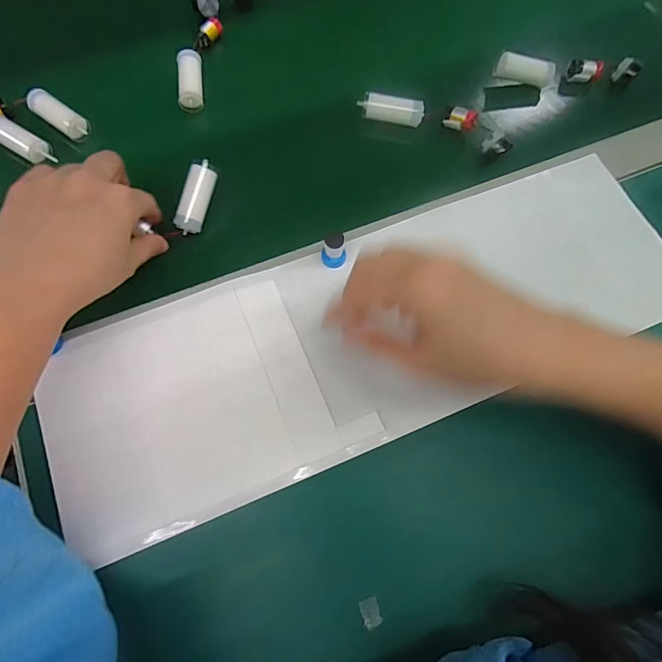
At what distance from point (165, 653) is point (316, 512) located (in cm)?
13.4

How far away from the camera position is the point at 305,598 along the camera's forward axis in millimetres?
320

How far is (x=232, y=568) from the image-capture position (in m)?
0.31

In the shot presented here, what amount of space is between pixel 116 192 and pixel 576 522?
36.3 centimetres

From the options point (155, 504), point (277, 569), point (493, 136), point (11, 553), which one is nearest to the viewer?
point (11, 553)

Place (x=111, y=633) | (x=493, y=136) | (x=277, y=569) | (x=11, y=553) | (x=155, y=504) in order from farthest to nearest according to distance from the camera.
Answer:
(x=493, y=136), (x=277, y=569), (x=155, y=504), (x=111, y=633), (x=11, y=553)

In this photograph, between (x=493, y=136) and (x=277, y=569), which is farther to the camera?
(x=493, y=136)

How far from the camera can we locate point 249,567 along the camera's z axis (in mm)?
318

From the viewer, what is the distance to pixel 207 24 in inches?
15.86

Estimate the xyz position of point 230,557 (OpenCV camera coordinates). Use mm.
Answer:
(-73, 164, 315)

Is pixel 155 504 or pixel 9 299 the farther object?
pixel 155 504

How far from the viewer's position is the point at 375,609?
0.26 m

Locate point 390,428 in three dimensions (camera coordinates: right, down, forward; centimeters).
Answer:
(4.1, 6.6, 29.5)

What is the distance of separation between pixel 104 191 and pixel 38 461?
17.7 cm

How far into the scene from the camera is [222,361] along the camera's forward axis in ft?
1.01

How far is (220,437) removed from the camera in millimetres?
294

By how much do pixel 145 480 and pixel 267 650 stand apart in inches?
5.54

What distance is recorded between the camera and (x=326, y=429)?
0.966 ft

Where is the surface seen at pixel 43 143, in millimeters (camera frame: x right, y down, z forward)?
(-237, -155, 359)

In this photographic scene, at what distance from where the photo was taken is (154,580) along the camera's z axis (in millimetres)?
281

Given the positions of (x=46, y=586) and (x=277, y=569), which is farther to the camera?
(x=277, y=569)

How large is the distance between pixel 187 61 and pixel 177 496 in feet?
1.18

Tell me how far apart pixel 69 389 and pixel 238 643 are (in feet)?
0.66
